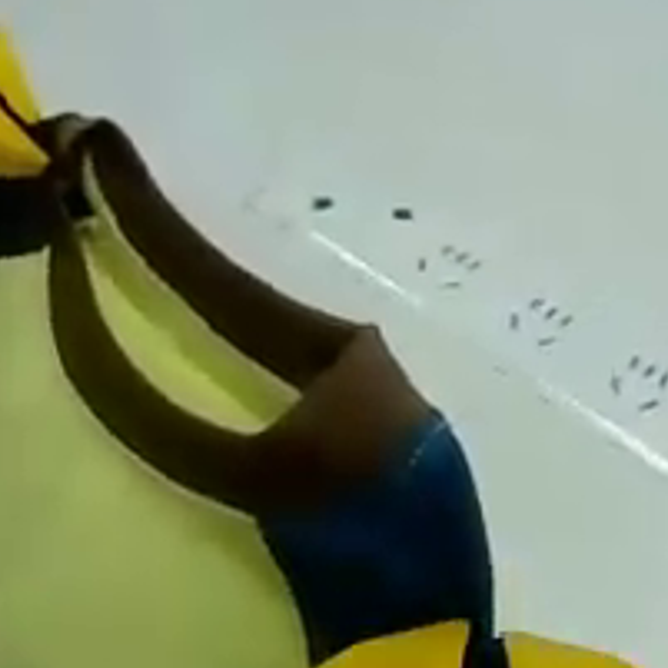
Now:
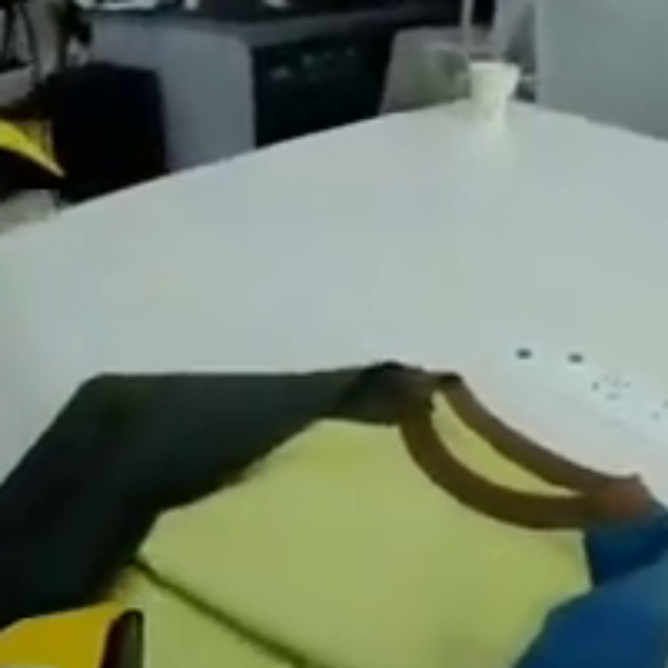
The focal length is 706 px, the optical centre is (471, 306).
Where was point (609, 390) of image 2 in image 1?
[446, 272]
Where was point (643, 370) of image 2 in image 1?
[509, 241]
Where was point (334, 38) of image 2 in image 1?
out of view
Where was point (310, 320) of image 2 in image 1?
hidden
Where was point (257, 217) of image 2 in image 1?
[47, 15]
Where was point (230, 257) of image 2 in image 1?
out of view
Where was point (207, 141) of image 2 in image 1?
out of view
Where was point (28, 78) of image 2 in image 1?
out of view
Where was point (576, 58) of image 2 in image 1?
out of view
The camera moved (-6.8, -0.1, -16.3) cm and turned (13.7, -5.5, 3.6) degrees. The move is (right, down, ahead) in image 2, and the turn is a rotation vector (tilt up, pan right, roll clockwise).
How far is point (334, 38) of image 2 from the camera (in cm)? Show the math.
Same point in image 1: out of view, so can't triangulate
Depth: about 217.8 cm
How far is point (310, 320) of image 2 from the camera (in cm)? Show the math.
Same point in image 1: hidden, so can't triangulate
Depth: about 47.5 cm
